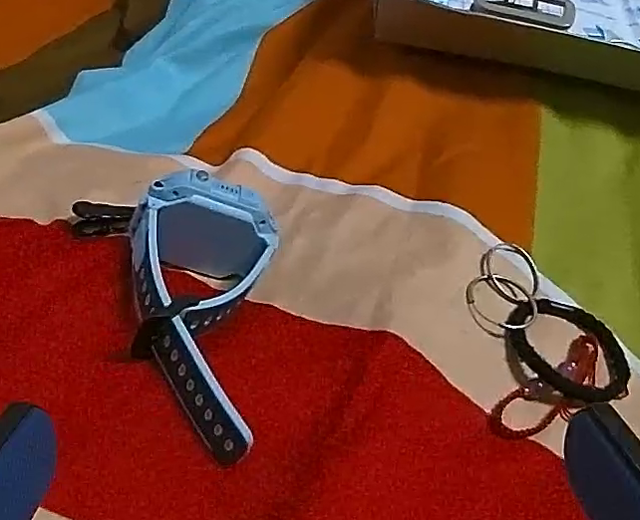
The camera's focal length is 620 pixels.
### am i right that the point at (x=98, y=191) is further from camera than the point at (x=87, y=363)
(yes/no)
yes

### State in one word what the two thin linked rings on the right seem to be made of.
Metal

### Is it the blue watch @ (x=194, y=278) or the point at (x=164, y=425) that's closer to the camera? Answer in a sentence.
I'd say the point at (x=164, y=425).

### what is distance of the point at (x=296, y=412) to the camera
A rough figure will do. Tell me briefly.
Looks like 20 cm.

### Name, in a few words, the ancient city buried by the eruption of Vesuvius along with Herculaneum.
Pompeii

### Can you see whether the point at (x=115, y=181) or the point at (x=153, y=401) is farther from the camera? Answer in a sentence.
The point at (x=115, y=181) is farther.

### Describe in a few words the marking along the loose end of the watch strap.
A row of small round holes

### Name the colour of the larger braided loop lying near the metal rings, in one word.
Black

